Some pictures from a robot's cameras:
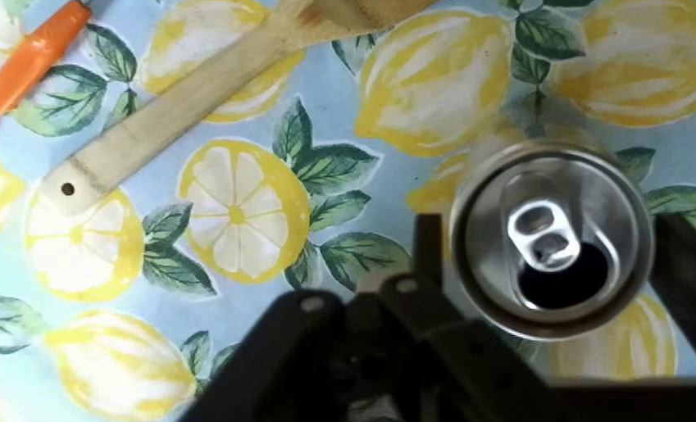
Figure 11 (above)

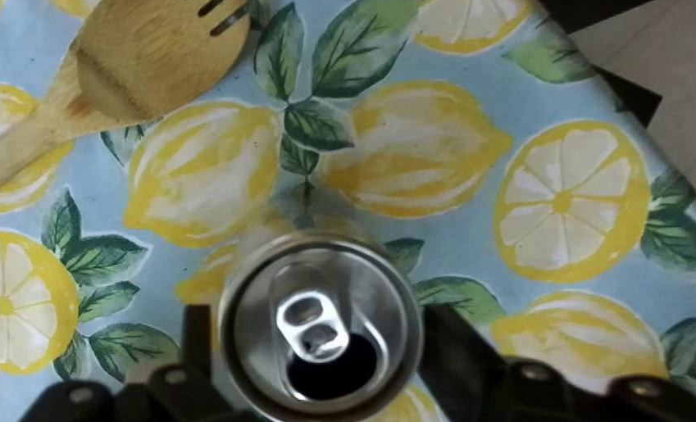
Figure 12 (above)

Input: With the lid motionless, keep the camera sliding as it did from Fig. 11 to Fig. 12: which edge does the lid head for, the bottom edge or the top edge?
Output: the bottom edge
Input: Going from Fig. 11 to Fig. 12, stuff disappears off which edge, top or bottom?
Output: bottom
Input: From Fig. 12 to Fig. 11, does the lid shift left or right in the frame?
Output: right
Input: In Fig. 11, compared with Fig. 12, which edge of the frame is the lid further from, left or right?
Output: left
